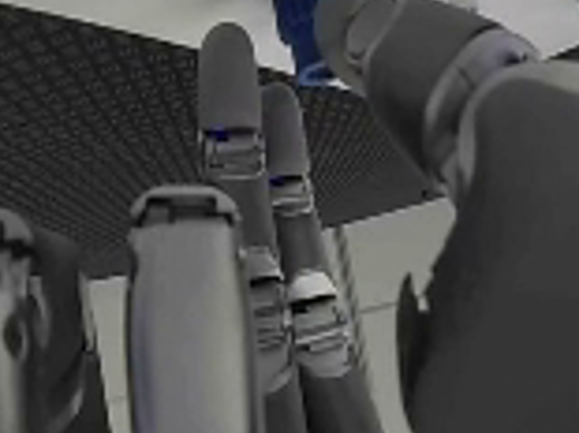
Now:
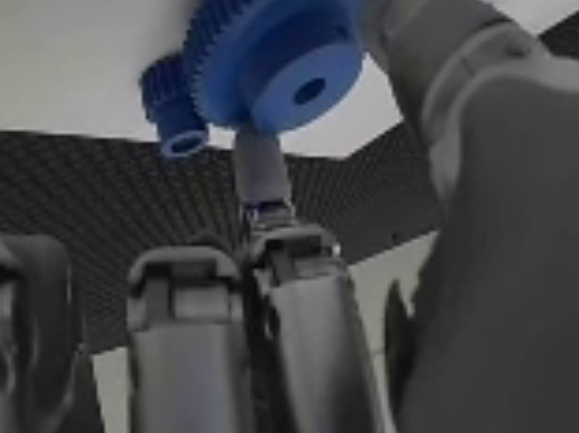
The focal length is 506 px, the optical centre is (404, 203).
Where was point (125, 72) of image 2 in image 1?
out of view
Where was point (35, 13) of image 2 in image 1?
out of view
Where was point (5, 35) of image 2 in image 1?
out of view
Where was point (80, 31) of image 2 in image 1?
out of view
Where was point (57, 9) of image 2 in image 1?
out of view
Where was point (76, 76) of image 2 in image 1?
out of view
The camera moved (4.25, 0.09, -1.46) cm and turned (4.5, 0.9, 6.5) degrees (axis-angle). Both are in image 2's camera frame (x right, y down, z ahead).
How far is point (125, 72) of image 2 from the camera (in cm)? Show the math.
Same point in image 1: out of view, so can't triangulate
Depth ≈ 14.2 cm
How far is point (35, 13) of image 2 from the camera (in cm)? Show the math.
Same point in image 1: out of view, so can't triangulate
Depth ≈ 10.2 cm
